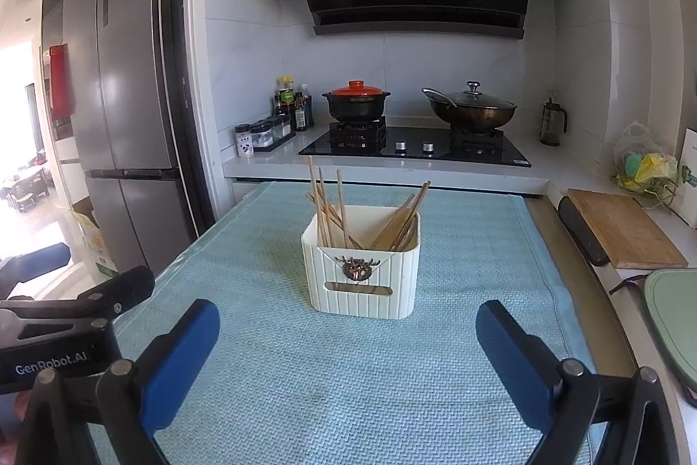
Between the red-lidded black pot and the teal mat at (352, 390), the one that comes first in depth is the teal mat.
The span of the red-lidded black pot from edge to edge is 0.21 meters.
